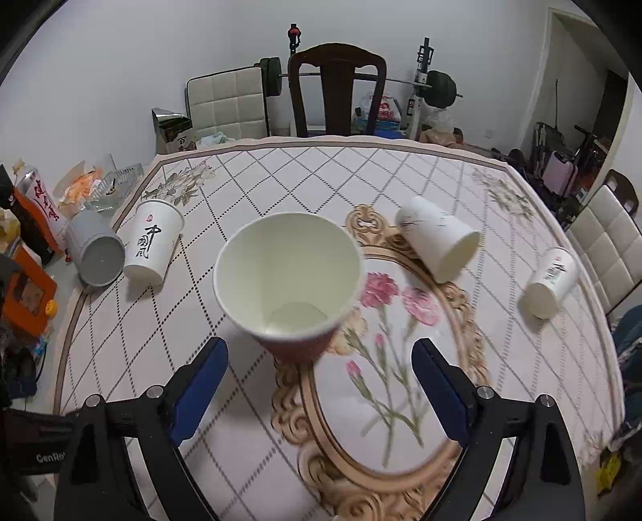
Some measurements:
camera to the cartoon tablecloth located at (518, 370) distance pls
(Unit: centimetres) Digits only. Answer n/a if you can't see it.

n/a

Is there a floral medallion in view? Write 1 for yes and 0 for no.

1

